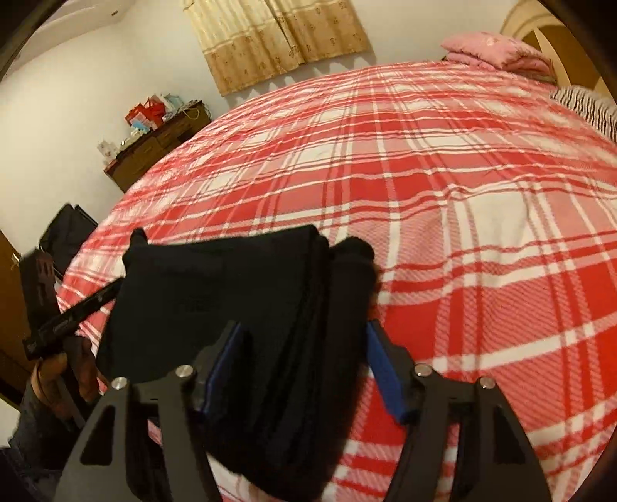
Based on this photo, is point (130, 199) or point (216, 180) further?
point (130, 199)

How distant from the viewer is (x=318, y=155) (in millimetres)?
277

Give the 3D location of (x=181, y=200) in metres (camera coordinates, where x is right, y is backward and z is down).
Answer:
(-0.211, -0.370, -0.113)

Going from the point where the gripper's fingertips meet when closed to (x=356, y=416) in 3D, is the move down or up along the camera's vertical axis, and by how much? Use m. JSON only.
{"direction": "down", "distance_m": 0.037}

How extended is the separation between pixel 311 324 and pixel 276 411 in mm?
46

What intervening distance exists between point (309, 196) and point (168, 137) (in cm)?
232.8

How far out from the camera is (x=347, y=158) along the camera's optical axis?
9.62 inches

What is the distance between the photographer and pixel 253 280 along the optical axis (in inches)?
5.36

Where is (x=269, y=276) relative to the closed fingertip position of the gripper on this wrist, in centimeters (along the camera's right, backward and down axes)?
(-1.9, -0.4, -2.9)

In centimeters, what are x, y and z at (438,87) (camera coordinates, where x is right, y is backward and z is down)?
(32.4, -36.9, -41.7)

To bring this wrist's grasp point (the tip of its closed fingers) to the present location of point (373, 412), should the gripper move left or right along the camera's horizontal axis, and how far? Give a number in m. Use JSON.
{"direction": "right", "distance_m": 0.033}

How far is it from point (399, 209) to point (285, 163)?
7.38 inches

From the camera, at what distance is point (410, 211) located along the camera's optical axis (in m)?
0.158

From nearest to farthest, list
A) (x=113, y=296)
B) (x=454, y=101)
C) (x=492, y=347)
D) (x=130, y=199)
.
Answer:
(x=492, y=347)
(x=113, y=296)
(x=454, y=101)
(x=130, y=199)

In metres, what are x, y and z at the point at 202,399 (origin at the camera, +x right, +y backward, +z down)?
(-0.032, -0.064, 0.044)

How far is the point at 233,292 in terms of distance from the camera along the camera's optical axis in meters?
0.137

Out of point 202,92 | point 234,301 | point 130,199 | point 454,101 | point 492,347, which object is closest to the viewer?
point 492,347

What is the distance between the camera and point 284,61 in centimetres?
155.3

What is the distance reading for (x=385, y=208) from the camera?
17.2 cm

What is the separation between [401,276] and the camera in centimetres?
13.1

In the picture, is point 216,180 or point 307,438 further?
point 216,180

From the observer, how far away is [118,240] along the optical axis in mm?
406

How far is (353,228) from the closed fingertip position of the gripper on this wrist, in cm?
8.4

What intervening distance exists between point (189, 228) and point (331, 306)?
0.241 metres

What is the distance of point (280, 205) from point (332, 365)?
16.9 cm

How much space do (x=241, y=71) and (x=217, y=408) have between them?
8.576 feet

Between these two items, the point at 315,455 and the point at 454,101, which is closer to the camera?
the point at 315,455
